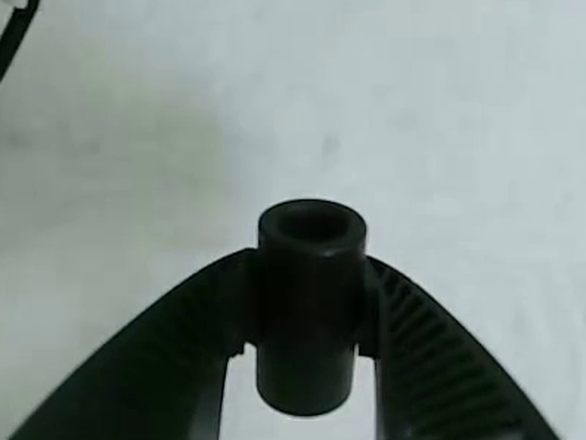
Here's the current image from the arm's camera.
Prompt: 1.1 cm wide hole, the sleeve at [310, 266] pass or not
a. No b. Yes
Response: a.

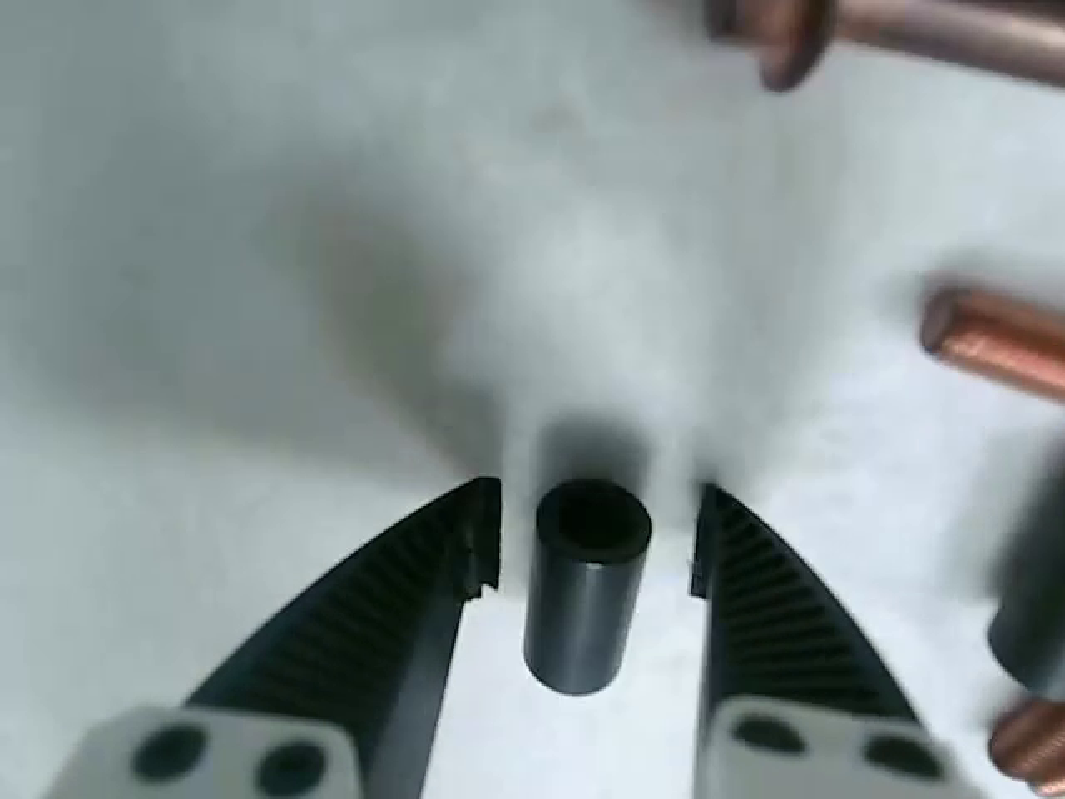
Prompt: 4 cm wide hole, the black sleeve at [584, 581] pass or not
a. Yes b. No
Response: a.

